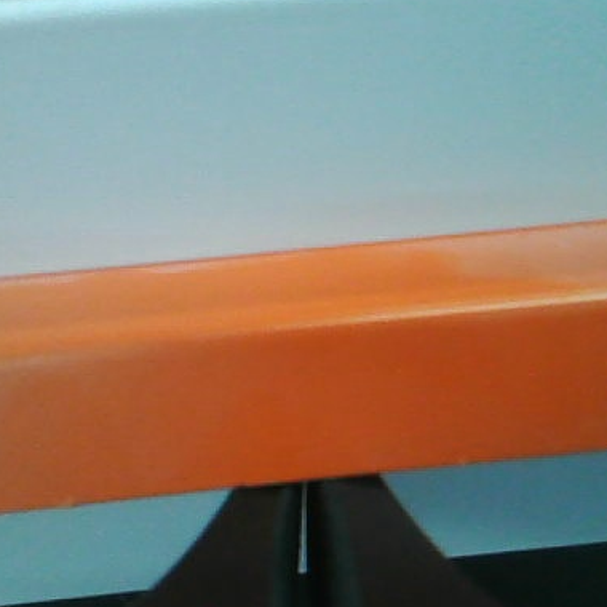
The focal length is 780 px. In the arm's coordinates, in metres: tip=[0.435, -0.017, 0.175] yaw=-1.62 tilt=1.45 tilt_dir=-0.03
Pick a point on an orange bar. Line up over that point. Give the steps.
Orange bar: pixel (80, 387)
Spot straight below the gripper: (308, 471)
Gap right in the picture ≈ -0.024 m
Gap up in the picture ≈ -0.016 m (measured in the arm's xy plane; from this camera angle, the point appears above the landing spot)
Picture right, in the arm's axes = (cos(yaw), sin(yaw)) = (cos(-1.62), sin(-1.62)) = (-0.049, -0.999)
Picture up, in the arm's axes = (-sin(yaw), cos(yaw)) = (0.999, -0.049)
Move = gap right * picture right + gap up * picture up = -0.024 * (-0.049, -0.999) + (-0.016) * (0.999, -0.049) = (-0.015, 0.025) m
Goal = tip + move = (0.435, -0.017) + (-0.015, 0.025) = (0.420, 0.008) m
Distance to move = sqrt((-0.015)^2 + 0.025^2) = 0.029 m
Lined up already (within 0.02 m)? 0.029 >= 0.02, so no
